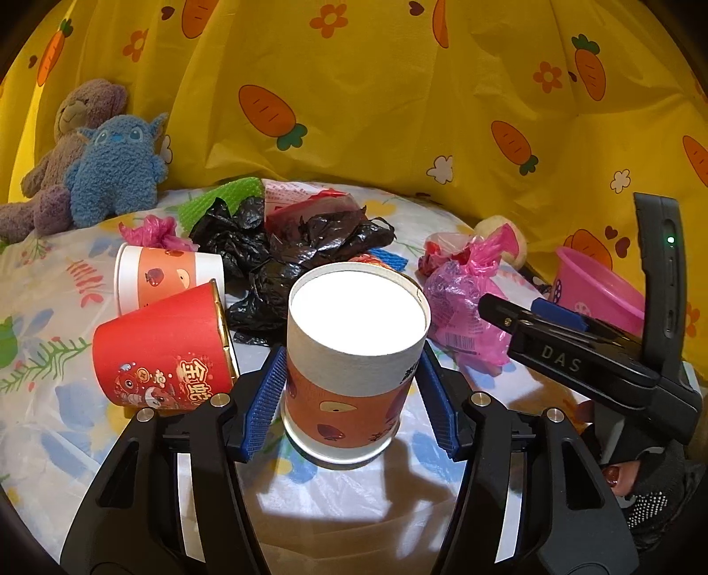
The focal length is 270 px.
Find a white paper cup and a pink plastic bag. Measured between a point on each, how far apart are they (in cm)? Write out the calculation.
White paper cup: pixel (357, 320), depth ≈ 9.4 cm
Pink plastic bag: pixel (455, 286), depth ≈ 20.0 cm
Offset in the image plane ≈ 8.1 cm
Depth offset = 20.0 − 9.4 = 10.6 cm
Total distance = √(offset in the image plane² + depth offset²) = √(8.1² + 10.6²) = 13.3 cm
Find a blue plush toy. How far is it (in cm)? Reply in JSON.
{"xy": [131, 180], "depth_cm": 29.3}
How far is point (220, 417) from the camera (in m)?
0.07
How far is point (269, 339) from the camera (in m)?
0.19
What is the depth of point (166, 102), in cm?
32.9
